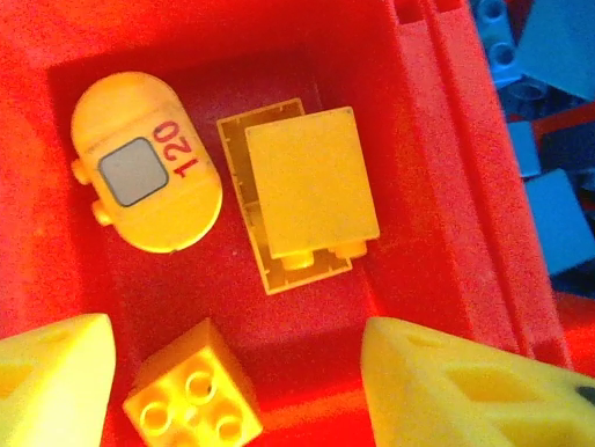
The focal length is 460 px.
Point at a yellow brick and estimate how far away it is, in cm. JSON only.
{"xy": [191, 397], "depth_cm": 13.5}
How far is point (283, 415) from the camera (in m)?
0.174
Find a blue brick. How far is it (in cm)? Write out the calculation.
Position in the image: (564, 233)
Edges: (539, 177), (576, 265)
Span in the image = √((576 - 539)² + (265 - 177)²) = 95 px
Real span ≈ 3.2 cm
Distance from the camera = focal length · real span / span in the image = 460 · 3.2 / 95 = 15.5 cm
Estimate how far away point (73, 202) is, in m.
0.155
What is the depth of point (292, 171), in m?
0.130
